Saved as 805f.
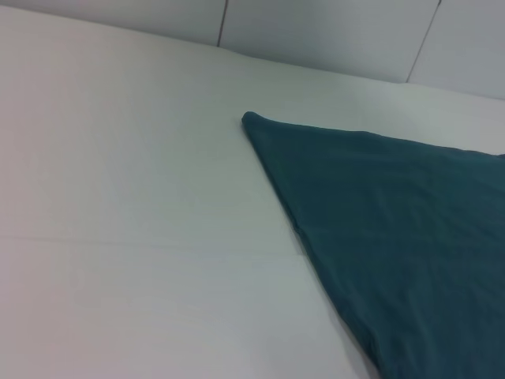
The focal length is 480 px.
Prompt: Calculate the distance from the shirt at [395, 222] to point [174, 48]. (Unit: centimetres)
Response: 50.0

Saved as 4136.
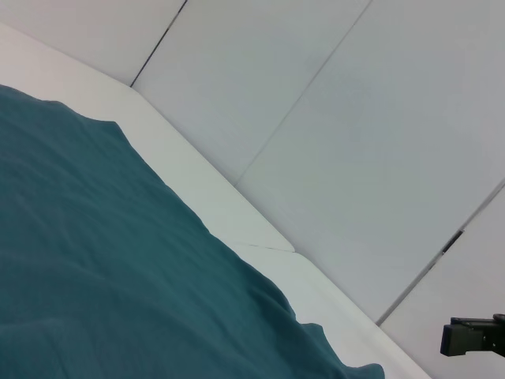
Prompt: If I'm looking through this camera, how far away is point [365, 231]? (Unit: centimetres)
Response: 85.2

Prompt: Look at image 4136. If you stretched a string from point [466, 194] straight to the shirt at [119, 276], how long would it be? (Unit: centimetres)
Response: 59.2

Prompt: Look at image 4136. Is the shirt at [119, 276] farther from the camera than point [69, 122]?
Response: No.

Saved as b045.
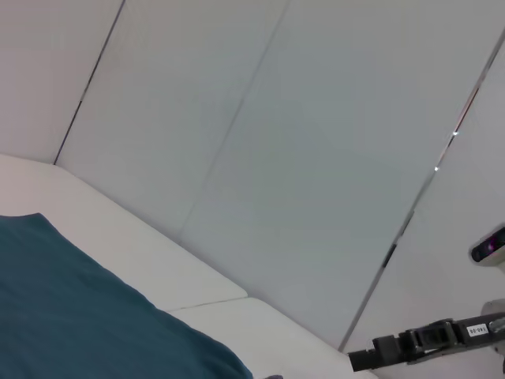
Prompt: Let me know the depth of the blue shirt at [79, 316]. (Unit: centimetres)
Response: 53.4

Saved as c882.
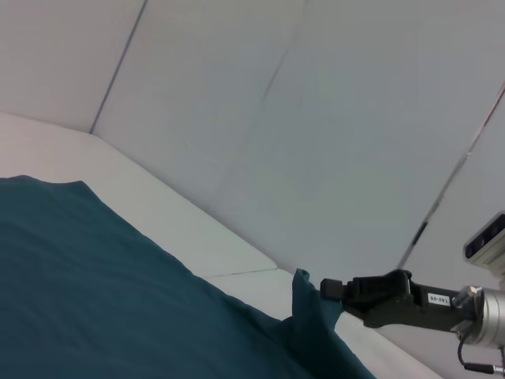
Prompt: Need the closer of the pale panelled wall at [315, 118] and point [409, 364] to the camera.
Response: point [409, 364]

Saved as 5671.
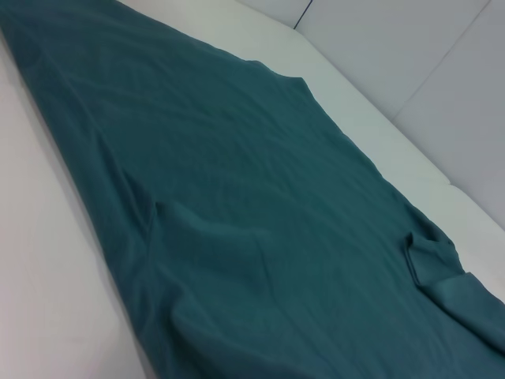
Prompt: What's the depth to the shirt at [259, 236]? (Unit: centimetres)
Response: 40.9

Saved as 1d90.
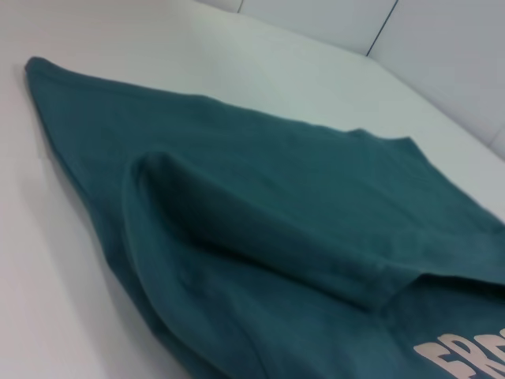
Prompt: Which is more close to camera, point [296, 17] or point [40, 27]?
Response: point [40, 27]

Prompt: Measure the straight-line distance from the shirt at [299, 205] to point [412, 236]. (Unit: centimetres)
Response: 12.5

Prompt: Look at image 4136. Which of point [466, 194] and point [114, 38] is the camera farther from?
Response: point [114, 38]

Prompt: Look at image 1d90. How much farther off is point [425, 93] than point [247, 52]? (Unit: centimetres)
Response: 31.9

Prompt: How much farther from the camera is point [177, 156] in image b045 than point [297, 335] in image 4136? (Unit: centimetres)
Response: 53.9

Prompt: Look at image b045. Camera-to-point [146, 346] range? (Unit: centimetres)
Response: 53.8

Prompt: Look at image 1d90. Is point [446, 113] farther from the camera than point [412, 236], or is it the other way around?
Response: point [446, 113]

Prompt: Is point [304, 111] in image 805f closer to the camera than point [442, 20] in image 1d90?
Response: Yes.

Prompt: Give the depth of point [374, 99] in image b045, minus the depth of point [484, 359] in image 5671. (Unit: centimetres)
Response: 38.5

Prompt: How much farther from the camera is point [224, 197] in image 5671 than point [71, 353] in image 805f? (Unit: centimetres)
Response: 16.4

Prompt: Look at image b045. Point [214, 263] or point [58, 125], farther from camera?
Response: point [58, 125]

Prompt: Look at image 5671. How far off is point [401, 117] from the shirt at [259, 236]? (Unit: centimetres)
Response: 76.5

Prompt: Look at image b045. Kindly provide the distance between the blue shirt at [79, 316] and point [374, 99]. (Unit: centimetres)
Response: 59.9

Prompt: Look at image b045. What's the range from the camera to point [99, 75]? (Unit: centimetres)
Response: 114.5

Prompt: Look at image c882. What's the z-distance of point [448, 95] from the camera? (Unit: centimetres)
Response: 81.3

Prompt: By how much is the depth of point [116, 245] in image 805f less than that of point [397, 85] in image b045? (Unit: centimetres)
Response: 49.0

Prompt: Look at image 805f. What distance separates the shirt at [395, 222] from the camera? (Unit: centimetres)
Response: 47.1

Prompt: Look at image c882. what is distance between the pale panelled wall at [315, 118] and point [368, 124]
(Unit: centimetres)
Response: 10.5

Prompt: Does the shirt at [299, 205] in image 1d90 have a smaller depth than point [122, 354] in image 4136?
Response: No.

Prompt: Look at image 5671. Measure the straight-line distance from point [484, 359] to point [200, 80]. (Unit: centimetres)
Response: 44.3

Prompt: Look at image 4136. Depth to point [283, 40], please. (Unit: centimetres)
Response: 100.1

